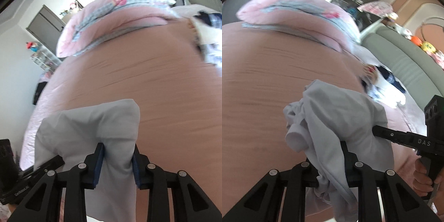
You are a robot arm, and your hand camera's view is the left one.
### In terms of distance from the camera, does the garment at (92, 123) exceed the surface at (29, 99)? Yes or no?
no

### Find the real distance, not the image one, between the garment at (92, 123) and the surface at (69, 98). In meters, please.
0.379 meters

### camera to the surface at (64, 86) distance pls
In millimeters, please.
589 millimeters

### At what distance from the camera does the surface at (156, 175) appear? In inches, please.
2.4 inches

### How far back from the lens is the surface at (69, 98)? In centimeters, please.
45.6 centimeters

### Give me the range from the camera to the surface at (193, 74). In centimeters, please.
18.1 centimeters

